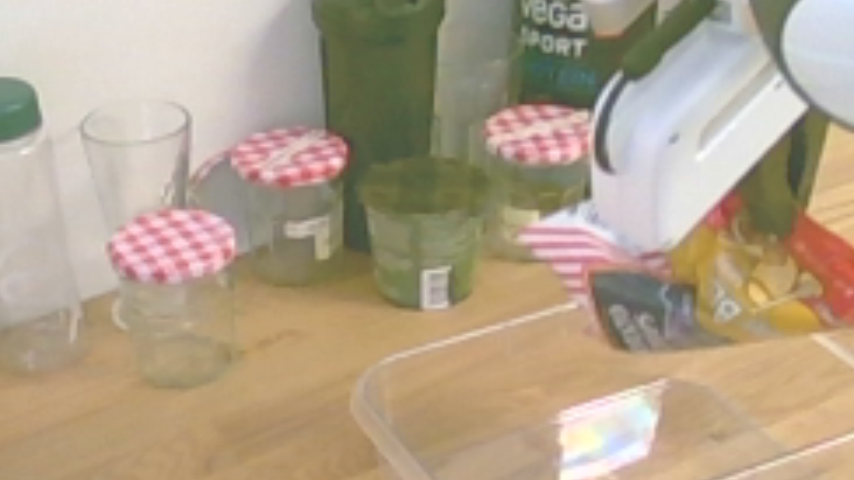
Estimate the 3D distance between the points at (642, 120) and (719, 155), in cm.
5.3
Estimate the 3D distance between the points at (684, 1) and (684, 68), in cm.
2.4
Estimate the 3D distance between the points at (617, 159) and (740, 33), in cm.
6.2
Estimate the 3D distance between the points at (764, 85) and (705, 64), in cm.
4.4
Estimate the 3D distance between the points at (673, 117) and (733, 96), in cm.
4.1
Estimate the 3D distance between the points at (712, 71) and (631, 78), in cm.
3.5
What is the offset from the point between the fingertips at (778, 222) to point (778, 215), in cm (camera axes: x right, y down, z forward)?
-1.0, 0.1, -2.6
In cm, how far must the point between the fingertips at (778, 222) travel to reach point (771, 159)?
7.7
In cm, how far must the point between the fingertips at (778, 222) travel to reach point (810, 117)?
7.7
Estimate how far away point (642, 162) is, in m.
0.522
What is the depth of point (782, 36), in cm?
38.3
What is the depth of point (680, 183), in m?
0.541
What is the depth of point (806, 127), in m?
0.603
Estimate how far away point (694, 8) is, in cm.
50.6
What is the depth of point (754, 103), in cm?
54.4
